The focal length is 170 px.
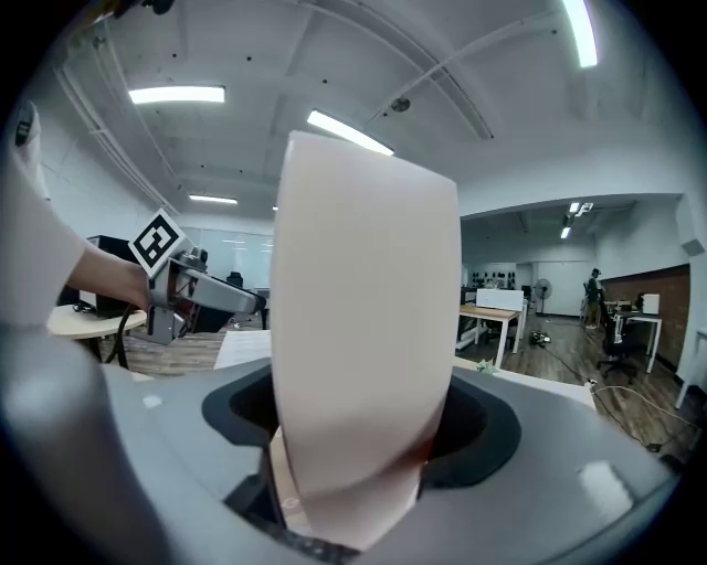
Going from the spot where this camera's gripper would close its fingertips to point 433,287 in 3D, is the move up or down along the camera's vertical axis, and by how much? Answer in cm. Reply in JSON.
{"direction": "up", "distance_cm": 5.0}

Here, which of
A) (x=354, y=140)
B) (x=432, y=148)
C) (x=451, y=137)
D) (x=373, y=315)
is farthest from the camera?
(x=432, y=148)

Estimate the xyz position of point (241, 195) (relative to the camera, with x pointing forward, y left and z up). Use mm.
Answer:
(4246, 3586, 2617)

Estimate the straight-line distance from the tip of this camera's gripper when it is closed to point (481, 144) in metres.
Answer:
3.447

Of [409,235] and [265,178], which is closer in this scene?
[409,235]

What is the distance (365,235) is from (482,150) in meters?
3.349

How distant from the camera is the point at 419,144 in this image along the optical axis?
96.56 inches

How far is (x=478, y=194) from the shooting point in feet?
6.674

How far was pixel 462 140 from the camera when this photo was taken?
2082 millimetres

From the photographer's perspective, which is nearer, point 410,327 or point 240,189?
point 410,327

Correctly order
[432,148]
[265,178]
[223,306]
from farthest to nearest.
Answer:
[265,178], [432,148], [223,306]

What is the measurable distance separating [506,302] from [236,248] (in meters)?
6.249

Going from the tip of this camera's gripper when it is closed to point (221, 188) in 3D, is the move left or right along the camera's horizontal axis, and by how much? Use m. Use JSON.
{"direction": "left", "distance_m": 4.064}

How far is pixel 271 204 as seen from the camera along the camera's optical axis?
482.1 cm

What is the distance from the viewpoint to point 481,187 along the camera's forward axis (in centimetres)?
198.7

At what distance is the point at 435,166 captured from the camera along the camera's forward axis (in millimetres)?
2596

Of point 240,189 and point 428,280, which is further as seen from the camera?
point 240,189

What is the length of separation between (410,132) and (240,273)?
5489 mm

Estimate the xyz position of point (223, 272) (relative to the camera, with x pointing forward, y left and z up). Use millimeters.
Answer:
(4168, 3941, 241)

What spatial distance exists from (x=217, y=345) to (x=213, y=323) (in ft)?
8.668

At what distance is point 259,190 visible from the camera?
4.233 metres

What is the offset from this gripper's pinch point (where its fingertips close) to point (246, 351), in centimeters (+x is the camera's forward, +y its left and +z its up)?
(42.0, 40.1, -21.2)

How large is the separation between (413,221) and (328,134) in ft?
12.078

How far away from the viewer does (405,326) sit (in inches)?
2.48

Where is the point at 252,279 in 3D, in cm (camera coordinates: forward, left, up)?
(469.2, 324.9, 1.3)

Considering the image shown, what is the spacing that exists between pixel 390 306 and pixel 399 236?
0.027 meters

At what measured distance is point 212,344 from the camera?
1891 millimetres
